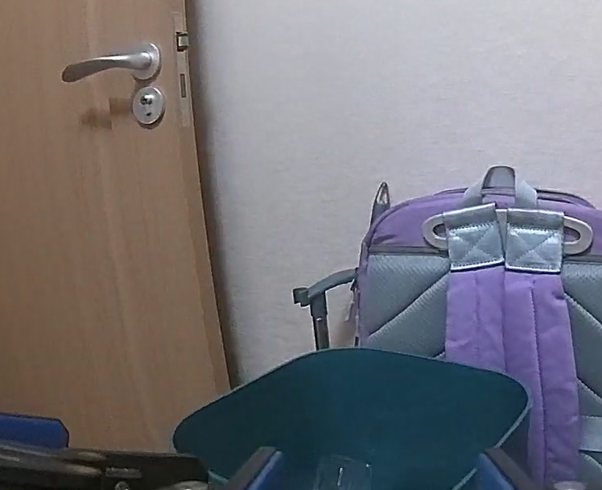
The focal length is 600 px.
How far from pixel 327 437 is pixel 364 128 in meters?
0.400

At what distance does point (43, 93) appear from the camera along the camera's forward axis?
35.29 inches

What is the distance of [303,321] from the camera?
2.927ft

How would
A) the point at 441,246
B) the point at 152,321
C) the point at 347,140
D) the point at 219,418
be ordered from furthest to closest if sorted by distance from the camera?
the point at 152,321 → the point at 347,140 → the point at 441,246 → the point at 219,418

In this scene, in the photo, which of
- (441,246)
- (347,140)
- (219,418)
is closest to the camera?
(219,418)

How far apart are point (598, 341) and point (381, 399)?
203 mm

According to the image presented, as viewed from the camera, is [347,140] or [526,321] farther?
[347,140]

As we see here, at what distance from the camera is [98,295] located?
0.939m

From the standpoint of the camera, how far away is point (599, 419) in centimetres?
47.4

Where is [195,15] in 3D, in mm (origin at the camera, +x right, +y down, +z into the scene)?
(-170, -358, 883)

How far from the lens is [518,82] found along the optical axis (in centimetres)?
63.5

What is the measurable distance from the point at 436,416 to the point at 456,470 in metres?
0.053

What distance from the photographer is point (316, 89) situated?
79.4 centimetres

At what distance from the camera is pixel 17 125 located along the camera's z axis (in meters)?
0.932

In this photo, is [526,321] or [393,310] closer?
[526,321]

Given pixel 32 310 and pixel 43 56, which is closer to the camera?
pixel 43 56

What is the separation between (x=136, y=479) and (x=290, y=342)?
2.519 feet

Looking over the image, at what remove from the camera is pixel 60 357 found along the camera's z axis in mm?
1011

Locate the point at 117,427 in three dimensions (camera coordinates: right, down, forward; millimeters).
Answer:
(-333, 313, 999)

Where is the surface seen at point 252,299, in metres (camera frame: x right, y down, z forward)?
(-0.077, 0.084, 0.942)

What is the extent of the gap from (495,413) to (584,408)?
0.328 feet

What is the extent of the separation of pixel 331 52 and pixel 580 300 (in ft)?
1.543

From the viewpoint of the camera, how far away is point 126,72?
0.827 metres
